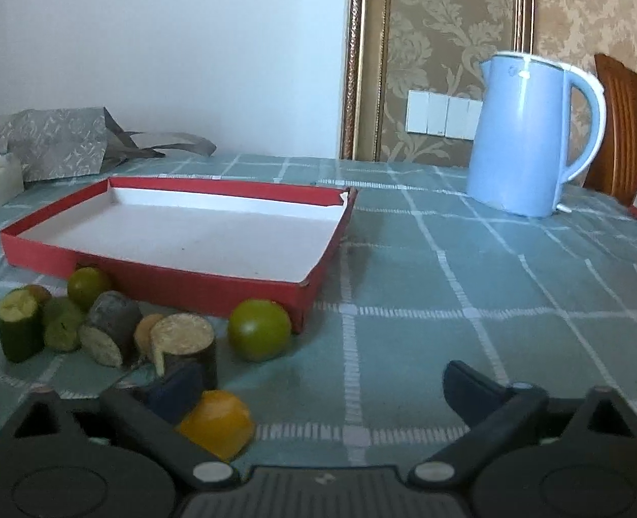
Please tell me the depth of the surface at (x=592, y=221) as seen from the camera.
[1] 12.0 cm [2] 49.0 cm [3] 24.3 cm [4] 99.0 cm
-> 2
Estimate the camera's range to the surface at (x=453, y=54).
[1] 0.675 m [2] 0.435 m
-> 1
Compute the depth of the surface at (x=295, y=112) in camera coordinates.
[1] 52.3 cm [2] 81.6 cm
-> 2
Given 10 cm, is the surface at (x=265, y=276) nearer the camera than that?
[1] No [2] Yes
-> 1
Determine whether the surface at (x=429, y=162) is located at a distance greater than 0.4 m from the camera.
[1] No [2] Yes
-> 2
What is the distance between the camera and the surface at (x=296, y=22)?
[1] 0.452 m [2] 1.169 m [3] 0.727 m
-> 3
